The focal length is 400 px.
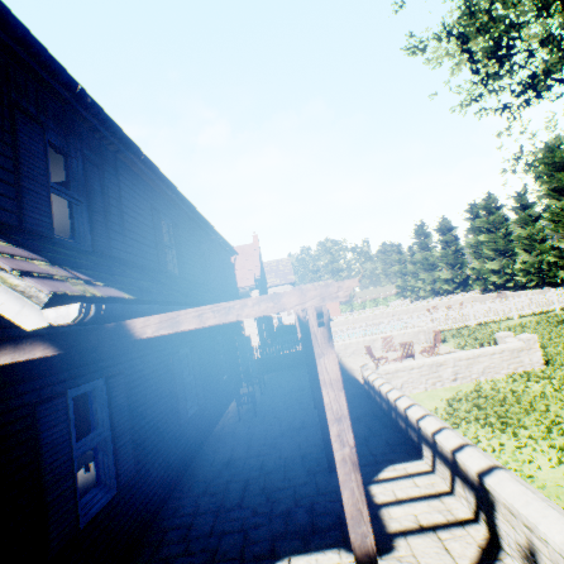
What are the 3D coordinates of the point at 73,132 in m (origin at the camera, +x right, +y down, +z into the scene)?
(-3.36, -2.43, 6.26)

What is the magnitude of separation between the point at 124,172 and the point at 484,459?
7.91m

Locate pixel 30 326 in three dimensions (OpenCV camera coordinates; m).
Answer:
(-1.84, 0.32, 2.98)

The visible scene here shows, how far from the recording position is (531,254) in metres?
40.1

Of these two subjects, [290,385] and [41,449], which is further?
[290,385]

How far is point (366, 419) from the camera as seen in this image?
423 inches

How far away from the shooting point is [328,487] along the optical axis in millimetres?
7267

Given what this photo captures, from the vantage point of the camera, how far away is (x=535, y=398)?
32.7 ft

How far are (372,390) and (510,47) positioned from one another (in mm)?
13280

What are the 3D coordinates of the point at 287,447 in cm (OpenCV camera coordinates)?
(12, 373, 971)

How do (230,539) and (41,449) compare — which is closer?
(41,449)

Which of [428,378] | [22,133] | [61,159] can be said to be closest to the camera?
[22,133]

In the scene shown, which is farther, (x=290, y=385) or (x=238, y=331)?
(x=238, y=331)

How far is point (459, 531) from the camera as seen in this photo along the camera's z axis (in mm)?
5376

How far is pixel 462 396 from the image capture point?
11.4 meters

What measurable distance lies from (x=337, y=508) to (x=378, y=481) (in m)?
1.03

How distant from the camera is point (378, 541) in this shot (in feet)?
18.0

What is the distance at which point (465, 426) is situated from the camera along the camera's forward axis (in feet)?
30.5

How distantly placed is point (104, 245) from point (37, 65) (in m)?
2.81

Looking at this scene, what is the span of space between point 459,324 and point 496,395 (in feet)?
53.2

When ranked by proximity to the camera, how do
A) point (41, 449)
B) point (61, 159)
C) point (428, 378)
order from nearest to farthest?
point (41, 449), point (61, 159), point (428, 378)

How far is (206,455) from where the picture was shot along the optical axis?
400 inches

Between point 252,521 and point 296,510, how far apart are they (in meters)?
0.70
